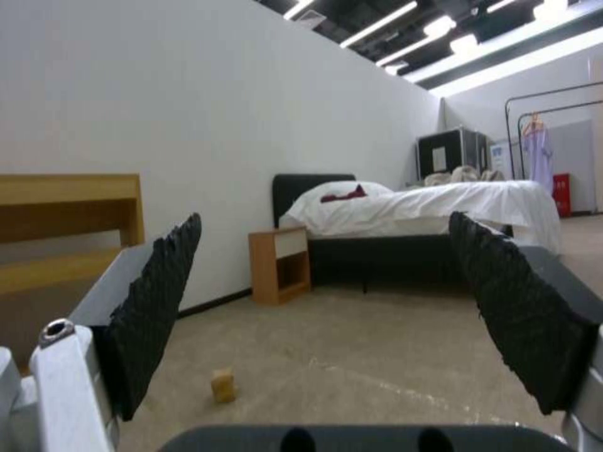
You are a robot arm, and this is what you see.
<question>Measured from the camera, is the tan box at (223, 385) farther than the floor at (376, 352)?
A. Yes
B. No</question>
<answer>B.</answer>
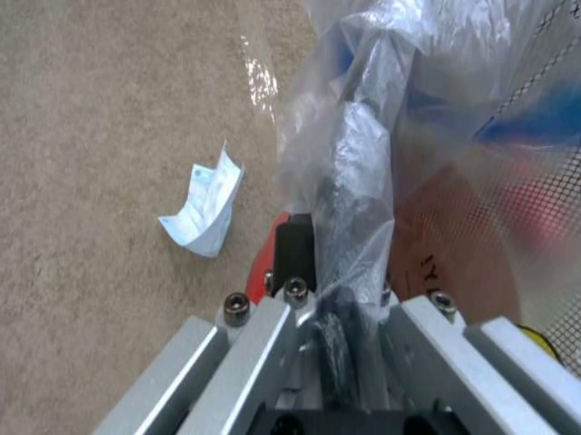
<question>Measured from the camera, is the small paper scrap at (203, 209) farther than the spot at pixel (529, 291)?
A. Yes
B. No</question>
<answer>A.</answer>
